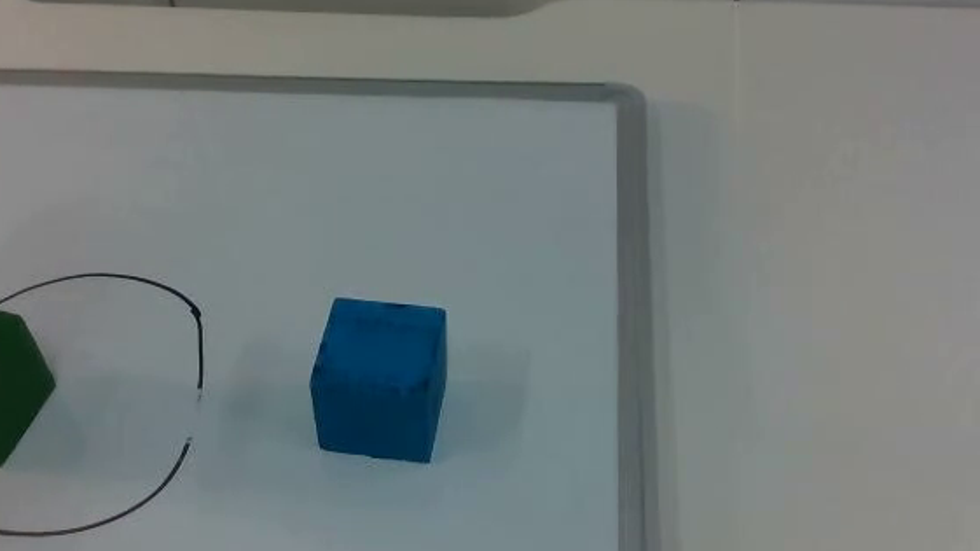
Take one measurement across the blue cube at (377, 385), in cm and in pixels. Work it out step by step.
True size ≈ 6.6 cm
Edge pixels: (370, 455), (386, 303)
Size in the image = √((386 - 370)² + (455 - 303)²) = 153 px
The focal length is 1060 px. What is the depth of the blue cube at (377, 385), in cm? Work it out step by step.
Distance = focal length × true size / size in the image = 1060 × 6.6 / 153 = 45.7 cm
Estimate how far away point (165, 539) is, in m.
0.445
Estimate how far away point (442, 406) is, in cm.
48.3
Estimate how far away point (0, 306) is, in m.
0.540
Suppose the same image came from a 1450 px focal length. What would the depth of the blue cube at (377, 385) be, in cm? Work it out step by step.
Distance = focal length × true size / size in the image = 1450 × 6.6 / 153 = 62.5 cm
